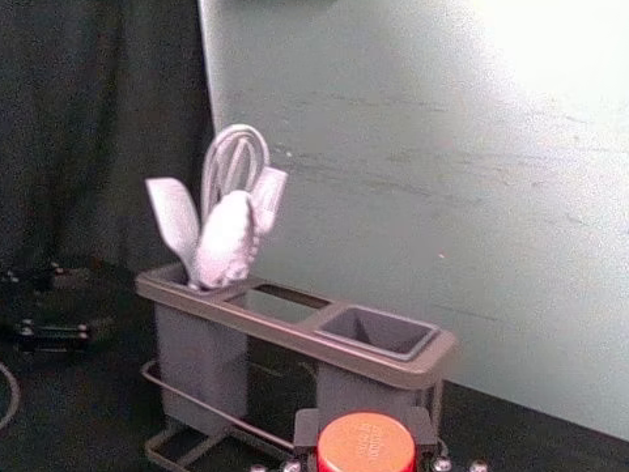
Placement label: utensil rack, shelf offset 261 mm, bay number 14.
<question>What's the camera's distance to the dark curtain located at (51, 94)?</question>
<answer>It's roughly 85.9 cm from the lens.</answer>
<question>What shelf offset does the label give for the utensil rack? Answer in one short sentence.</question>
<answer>The label gives a shelf offset of 261 mm.</answer>
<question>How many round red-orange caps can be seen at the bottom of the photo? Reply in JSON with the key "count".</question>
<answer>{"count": 1}</answer>
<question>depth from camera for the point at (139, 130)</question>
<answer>Estimated at 97.5 cm.</answer>
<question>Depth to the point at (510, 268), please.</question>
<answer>About 79.9 cm.</answer>
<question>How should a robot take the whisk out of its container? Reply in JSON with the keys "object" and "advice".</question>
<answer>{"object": "whisk", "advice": "Grip it gently without crushing the loops, then lift it straight up so it doesn't catch on the utensils beside it."}</answer>
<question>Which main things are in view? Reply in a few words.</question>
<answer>Utensil holder, pale kitchen utensils, dark curtain, pale panel, red-orange cap</answer>
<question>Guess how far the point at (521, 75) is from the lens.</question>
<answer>Looks like 72.7 cm.</answer>
